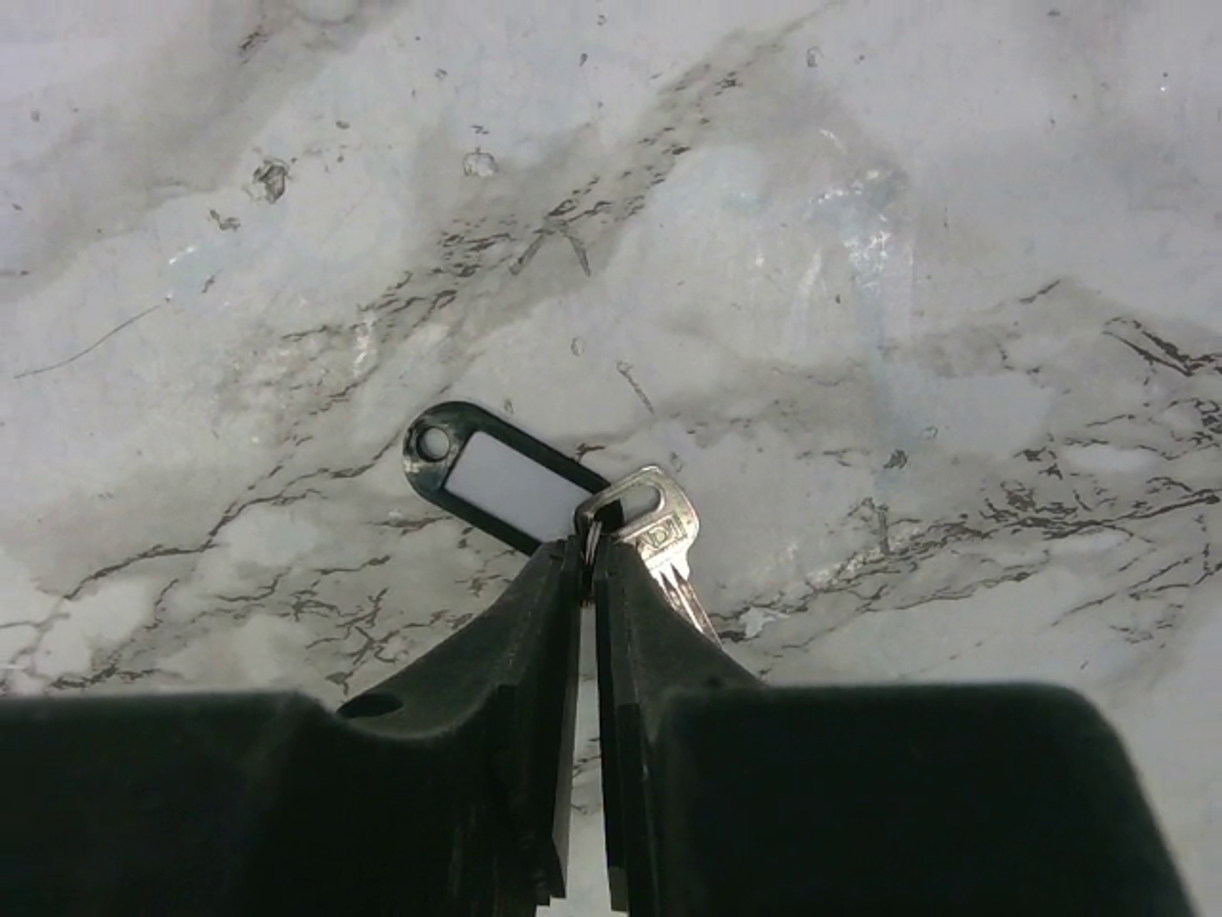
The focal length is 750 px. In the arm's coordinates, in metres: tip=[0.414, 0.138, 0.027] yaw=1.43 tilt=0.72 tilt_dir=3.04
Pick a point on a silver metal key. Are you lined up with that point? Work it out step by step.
Silver metal key: at (663, 533)
Going straight down, the gripper lands at: (587, 562)
Gap right in the picture ≈ 0.016 m
Gap up in the picture ≈ 0.003 m
Picture right, in the arm's axes = (cos(yaw), sin(yaw)) = (cos(1.43), sin(1.43)) = (0.140, 0.990)
Picture up, in the arm's axes = (-sin(yaw), cos(yaw)) = (-0.990, 0.140)
Move = gap right × picture right + gap up × picture up = 0.016 × (0.140, 0.990) + 0.003 × (-0.990, 0.140) = (-0.001, 0.016) m
Goal = tip + move = (0.414, 0.138) + (-0.001, 0.016) = (0.413, 0.154) m
Length of the move = √((-0.001)² + 0.016²) = 0.016 m
Lined up (within 0.02 m)? 0.016 < 0.02, so yes
